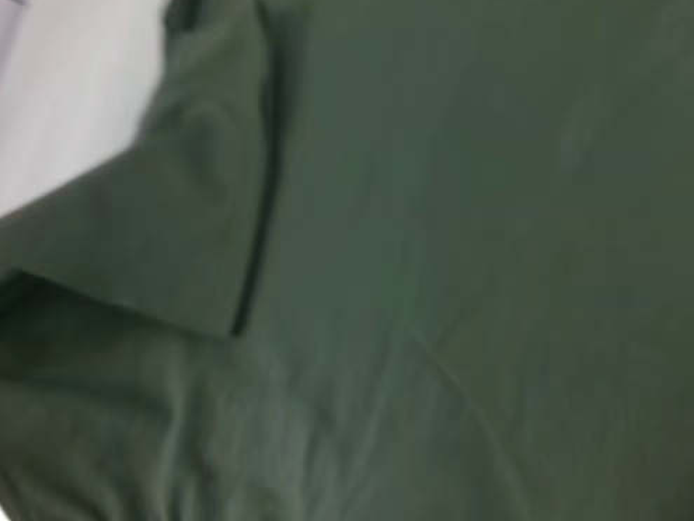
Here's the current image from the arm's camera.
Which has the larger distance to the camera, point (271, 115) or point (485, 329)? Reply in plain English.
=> Of point (271, 115) and point (485, 329), the one with the larger depth is point (271, 115).
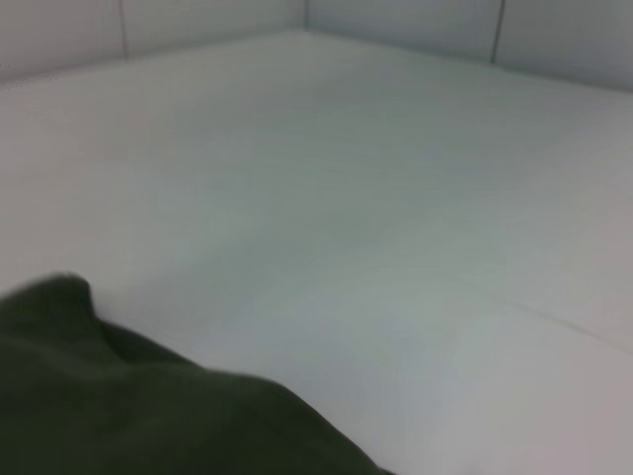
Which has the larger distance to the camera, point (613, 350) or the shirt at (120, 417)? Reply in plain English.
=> Of point (613, 350) and the shirt at (120, 417), the one with the larger depth is point (613, 350).
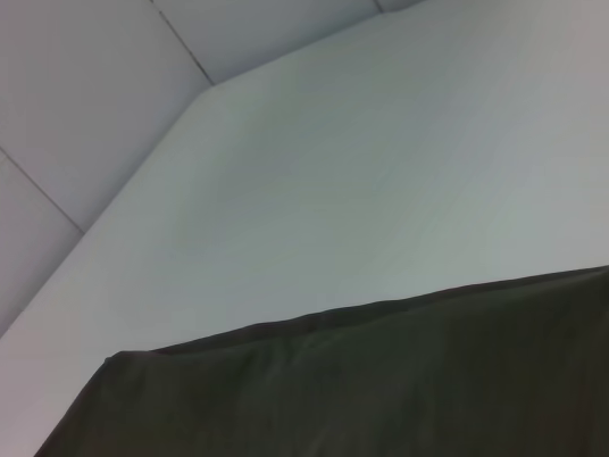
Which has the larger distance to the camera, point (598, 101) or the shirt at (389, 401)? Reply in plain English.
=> Of point (598, 101) and the shirt at (389, 401), the one with the larger depth is point (598, 101).
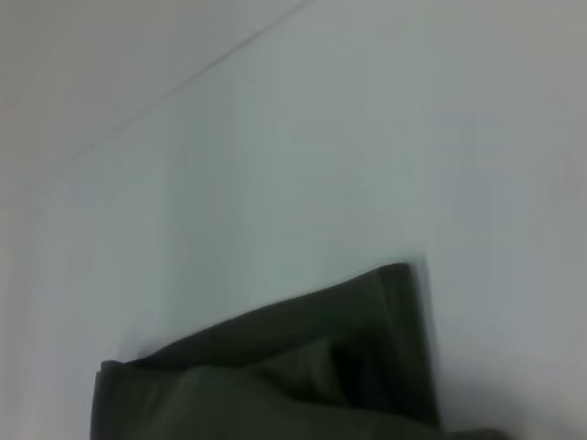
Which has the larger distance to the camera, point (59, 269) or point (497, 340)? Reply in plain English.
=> Of point (59, 269) and point (497, 340), the one with the larger depth is point (59, 269).
